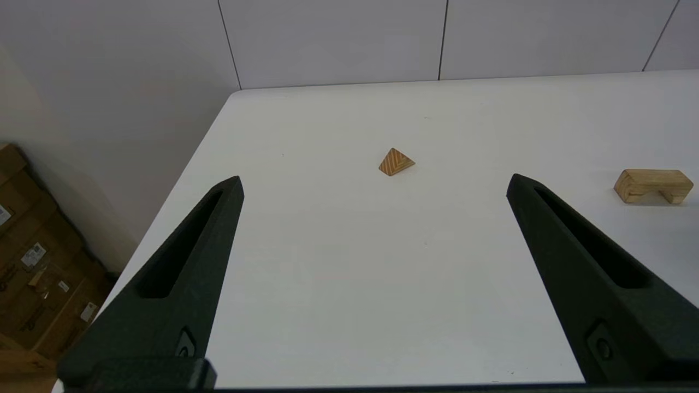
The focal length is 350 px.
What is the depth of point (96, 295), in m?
1.133
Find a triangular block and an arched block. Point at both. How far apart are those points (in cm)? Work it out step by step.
Triangular block: pixel (396, 161), depth ≈ 47.0 cm
Arched block: pixel (652, 185), depth ≈ 38.9 cm
Offset across the image ≈ 27.9 cm
Depth offset = 47.0 − 38.9 = 8.1 cm
Distance = √(offset across the image² + depth offset²) = √(27.9² + 8.1²) = 29.1 cm
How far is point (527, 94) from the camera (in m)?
0.640
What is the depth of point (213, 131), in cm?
57.6
